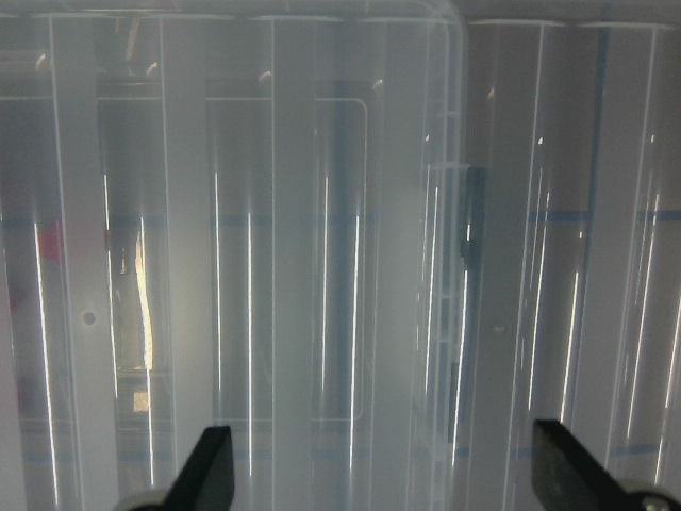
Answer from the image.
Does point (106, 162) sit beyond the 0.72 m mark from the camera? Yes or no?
no
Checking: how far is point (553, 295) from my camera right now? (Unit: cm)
48.3 cm
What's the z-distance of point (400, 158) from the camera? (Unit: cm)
45.7 cm
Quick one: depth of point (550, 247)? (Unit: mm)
476 mm
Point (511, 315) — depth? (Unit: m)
0.485 m
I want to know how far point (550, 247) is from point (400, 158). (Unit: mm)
169 mm
